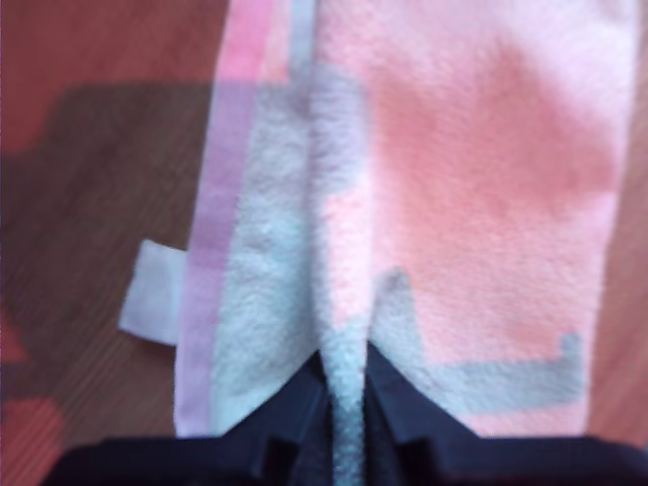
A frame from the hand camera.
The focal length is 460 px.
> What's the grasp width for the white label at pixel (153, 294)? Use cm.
My estimate is 1.6 centimeters.
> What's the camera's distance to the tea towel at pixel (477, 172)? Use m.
Depth: 0.156 meters.
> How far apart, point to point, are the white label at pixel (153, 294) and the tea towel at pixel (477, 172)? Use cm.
I'd say 11.5 centimeters.
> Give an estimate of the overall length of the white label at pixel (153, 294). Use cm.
My estimate is 3.0 centimeters.
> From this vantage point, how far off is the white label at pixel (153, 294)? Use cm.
Looks like 14.9 centimeters.
